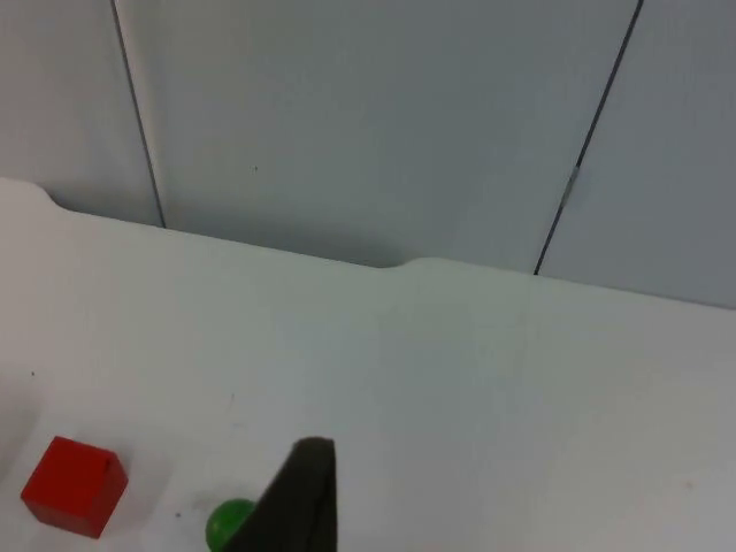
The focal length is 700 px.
The cube — how wide is it in reality in centimeters?
6.4
How far off is the ball at (228, 523) from the cube at (73, 485) in centimeters?
11.2
Depth estimate for the ball, please. I need it in centimeters.
50.0
